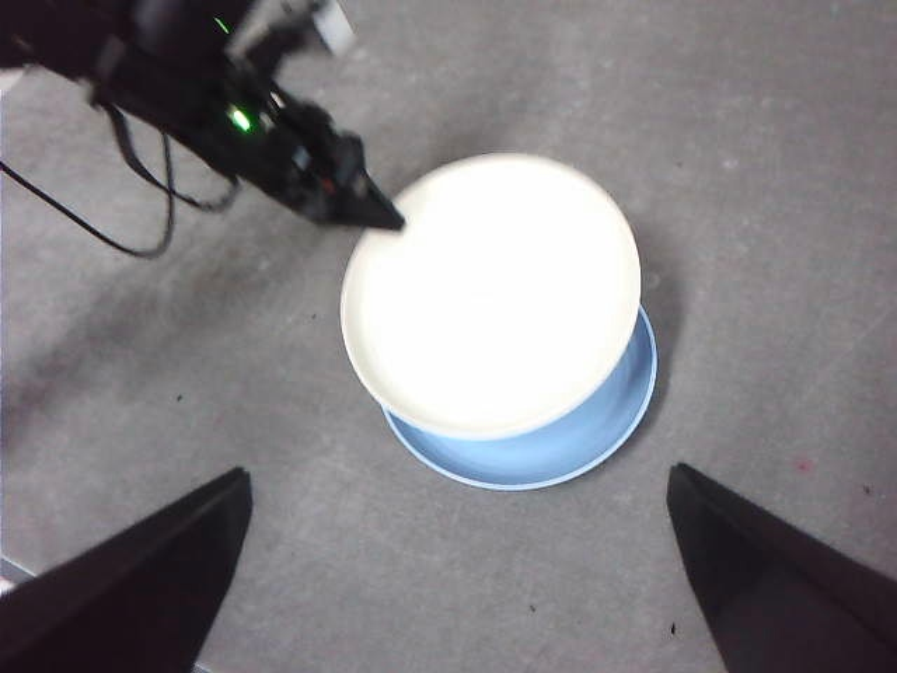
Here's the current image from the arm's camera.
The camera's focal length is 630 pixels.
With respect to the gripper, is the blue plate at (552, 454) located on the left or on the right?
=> right
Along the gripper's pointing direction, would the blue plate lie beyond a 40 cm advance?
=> no
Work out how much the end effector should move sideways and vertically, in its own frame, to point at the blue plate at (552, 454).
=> 6.3 cm to the right, 15.9 cm down
